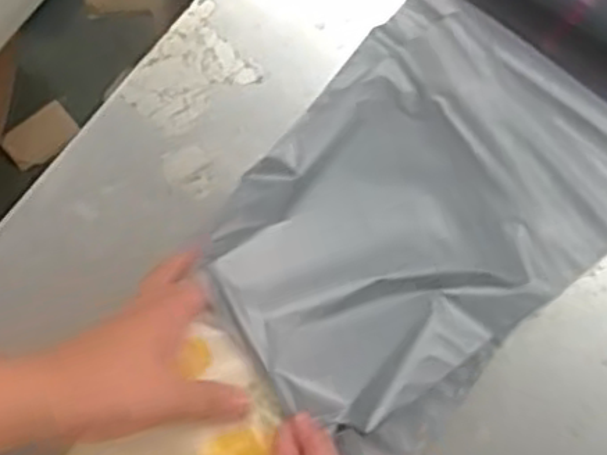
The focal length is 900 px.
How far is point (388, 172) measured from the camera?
0.663 metres

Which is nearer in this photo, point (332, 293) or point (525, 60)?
point (332, 293)

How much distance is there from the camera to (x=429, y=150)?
27.29 inches

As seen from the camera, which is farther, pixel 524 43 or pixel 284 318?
pixel 524 43

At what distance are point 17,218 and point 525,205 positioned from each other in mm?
401

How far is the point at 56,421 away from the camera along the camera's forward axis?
0.489m

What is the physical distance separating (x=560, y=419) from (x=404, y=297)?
0.152 metres

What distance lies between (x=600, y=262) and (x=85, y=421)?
16.92 inches

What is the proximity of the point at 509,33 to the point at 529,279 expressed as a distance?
8.53 inches

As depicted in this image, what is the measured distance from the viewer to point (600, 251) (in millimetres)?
722

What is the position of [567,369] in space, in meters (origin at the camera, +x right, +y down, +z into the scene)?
(0.199, 0.108, 0.693)

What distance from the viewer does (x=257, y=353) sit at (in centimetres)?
58.6

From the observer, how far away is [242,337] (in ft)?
1.930

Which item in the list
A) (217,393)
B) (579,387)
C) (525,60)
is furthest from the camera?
(525,60)

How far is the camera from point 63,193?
70.5cm

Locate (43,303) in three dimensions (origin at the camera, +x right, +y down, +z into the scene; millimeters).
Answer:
(-198, 58, 677)

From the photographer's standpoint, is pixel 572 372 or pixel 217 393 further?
pixel 572 372

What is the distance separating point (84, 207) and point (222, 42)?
182 millimetres

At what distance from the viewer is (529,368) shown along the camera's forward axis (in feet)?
2.275

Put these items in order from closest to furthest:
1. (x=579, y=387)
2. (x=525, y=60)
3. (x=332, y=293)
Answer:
(x=332, y=293) < (x=579, y=387) < (x=525, y=60)

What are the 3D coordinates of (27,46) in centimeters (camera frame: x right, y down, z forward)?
(-50.8, -33.2, 164.4)

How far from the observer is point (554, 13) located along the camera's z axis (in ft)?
2.490

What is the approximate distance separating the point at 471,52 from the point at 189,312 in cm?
34.5
